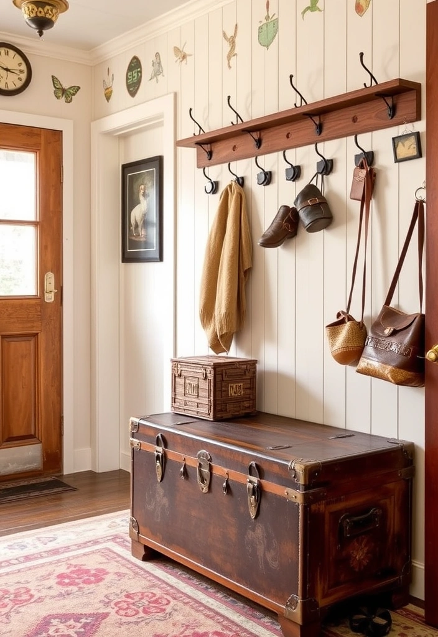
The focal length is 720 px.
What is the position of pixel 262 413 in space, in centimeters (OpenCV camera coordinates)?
(19, 42, 317)

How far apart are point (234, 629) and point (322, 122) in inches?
75.3

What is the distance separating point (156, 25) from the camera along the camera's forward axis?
379 centimetres

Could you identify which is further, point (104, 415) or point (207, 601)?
point (104, 415)

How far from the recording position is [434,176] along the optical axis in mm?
2414

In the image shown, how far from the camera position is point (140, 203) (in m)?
4.16

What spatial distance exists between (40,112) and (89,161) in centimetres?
40

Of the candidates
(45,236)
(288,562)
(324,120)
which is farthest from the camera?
(45,236)

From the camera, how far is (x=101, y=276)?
172 inches

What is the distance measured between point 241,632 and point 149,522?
720 millimetres

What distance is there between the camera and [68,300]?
170 inches

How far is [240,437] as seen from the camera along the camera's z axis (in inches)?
105

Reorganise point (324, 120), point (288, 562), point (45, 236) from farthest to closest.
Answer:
point (45, 236) > point (324, 120) > point (288, 562)

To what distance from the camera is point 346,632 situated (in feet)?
7.79

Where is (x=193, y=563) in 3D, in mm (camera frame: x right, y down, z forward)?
(-96, 933, 2725)

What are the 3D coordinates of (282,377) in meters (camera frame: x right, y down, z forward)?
(0.28, 0.25, 3.11)

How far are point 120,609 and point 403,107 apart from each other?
204cm

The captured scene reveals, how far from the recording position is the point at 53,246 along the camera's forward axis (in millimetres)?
4277

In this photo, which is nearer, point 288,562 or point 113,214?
point 288,562

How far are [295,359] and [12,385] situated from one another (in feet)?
6.29

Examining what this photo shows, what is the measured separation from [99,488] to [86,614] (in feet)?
5.23

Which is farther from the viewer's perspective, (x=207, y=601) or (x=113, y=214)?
(x=113, y=214)

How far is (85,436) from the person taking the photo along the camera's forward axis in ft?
14.7
